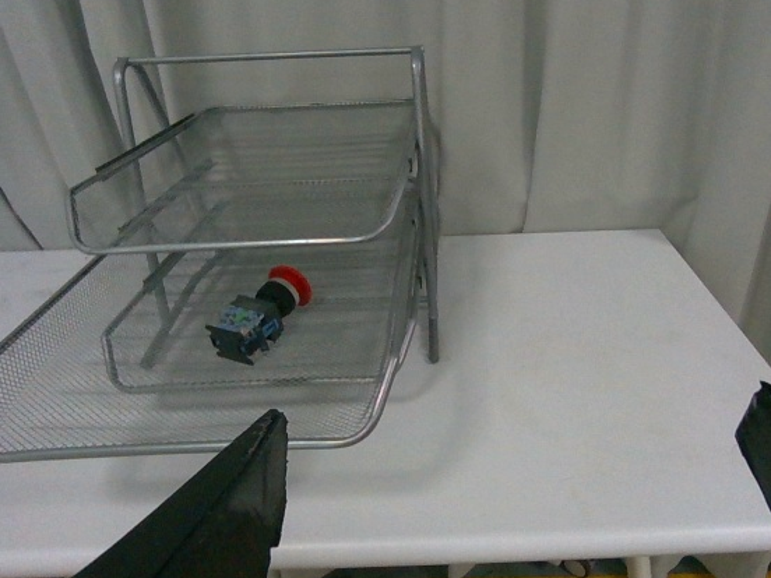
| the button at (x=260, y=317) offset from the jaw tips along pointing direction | 349 mm |
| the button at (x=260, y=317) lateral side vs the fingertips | Left |
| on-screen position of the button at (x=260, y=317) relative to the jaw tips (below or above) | Above |
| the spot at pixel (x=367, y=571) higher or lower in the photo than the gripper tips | Lower |
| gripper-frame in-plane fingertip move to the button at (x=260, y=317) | 180 mm left, 208 mm down |
